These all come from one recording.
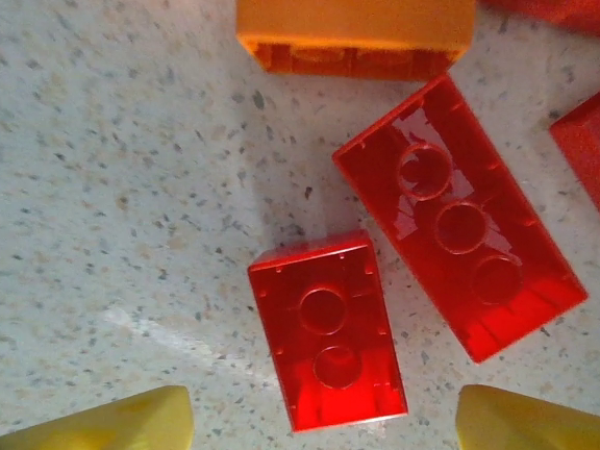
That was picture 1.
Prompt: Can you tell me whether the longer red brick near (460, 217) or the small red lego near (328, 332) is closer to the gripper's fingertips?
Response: the small red lego

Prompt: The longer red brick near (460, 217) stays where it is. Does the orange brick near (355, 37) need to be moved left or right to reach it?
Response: right

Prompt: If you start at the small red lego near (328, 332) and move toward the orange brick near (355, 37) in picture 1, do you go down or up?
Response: up

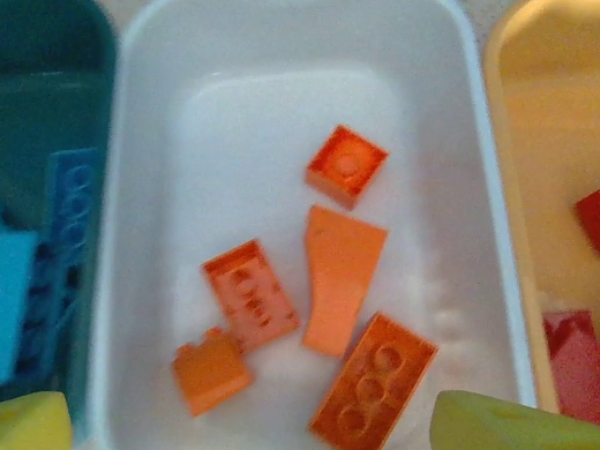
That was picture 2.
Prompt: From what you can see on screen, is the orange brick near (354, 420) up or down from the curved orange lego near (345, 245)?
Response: down

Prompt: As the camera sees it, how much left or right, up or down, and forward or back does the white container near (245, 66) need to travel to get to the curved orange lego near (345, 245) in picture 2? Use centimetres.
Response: right 4.6 centimetres, down 10.2 centimetres, back 5.1 centimetres

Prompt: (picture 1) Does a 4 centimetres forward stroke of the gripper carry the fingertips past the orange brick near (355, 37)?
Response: yes

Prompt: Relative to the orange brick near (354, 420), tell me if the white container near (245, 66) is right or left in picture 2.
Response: left

